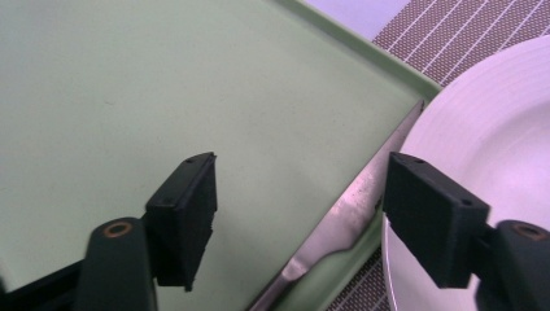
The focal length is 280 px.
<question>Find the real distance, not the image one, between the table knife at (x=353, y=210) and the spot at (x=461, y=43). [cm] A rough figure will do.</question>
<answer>13 cm</answer>
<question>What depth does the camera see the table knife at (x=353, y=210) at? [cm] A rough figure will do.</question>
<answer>16 cm</answer>
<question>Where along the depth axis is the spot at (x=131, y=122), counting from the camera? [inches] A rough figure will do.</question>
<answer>8 in</answer>
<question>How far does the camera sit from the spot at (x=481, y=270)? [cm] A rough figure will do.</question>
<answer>6 cm</answer>
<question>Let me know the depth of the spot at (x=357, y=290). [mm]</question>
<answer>148 mm</answer>
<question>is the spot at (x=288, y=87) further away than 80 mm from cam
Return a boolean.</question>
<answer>true</answer>
